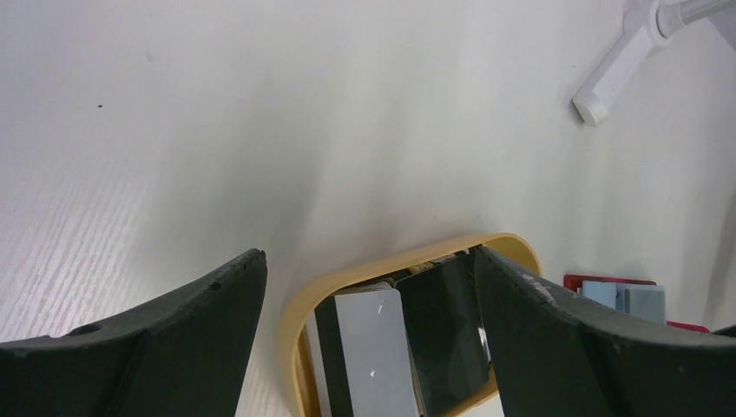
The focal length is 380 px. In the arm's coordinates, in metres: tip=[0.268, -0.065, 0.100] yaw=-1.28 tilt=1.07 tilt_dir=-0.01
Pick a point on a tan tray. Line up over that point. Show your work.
Tan tray: at (512, 247)
Going straight down, the gripper lands at: (299, 255)
Offset right in the picture ≈ 0.152 m
Offset up in the picture ≈ 0.005 m
Picture right, in the arm's axes = (cos(yaw), sin(yaw)) = (cos(-1.28), sin(-1.28)) = (0.287, -0.958)
Picture up, in the arm's axes = (-sin(yaw), cos(yaw)) = (0.958, 0.287)
Move = offset right × picture right + offset up × picture up = 0.152 × (0.287, -0.958) + 0.005 × (0.958, 0.287) = (0.048, -0.144) m
Target = tip + move = (0.268, -0.065) + (0.048, -0.144) = (0.316, -0.209) m
Distance to move = √(0.048² + (-0.144)²) = 0.152 m
Lined up already (within 0.02 m)? 0.152 ≥ 0.02, so no
